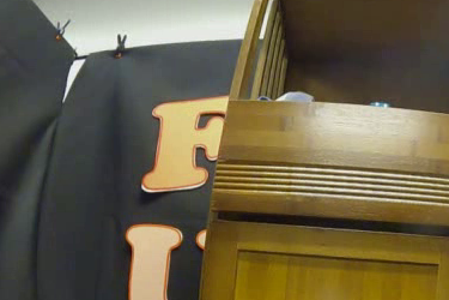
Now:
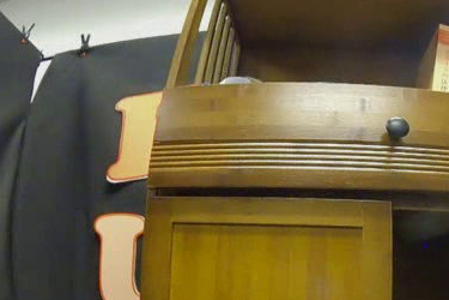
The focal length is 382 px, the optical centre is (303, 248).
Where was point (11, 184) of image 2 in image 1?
[39, 186]
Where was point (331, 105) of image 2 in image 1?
[407, 132]
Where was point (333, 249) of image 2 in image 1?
[408, 285]
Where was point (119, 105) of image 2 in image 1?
[156, 110]
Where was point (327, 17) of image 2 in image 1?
[381, 33]
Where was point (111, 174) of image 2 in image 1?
[147, 183]
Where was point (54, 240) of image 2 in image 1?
[81, 247]
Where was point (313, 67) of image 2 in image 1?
[361, 86]
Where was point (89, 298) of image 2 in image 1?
out of view
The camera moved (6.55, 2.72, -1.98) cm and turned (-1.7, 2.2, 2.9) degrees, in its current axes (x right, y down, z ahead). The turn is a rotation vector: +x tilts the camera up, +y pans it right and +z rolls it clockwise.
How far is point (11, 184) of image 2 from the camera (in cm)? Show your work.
Match in image 1: (39, 186)
Lens distortion: too large to triangulate
Estimated depth ≈ 85.7 cm
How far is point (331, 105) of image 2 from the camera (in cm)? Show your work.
Match in image 1: (407, 132)
Lens distortion: too large to triangulate
Estimated depth ≈ 43.9 cm
